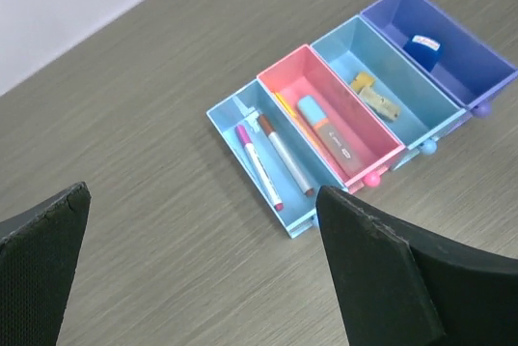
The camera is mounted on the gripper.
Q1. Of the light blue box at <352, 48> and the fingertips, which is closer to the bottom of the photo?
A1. The fingertips are closer to the bottom edge than the light blue box at <352, 48>.

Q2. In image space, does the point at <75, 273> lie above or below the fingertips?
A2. The point at <75, 273> appears below the fingertips in the frame.

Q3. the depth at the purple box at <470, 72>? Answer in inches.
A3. 17.6 inches.

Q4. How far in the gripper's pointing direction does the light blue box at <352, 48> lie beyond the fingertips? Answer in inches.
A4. Around 13.3 inches to go.

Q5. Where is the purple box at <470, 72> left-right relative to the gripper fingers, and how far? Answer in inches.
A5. Should be 12.2 inches right.

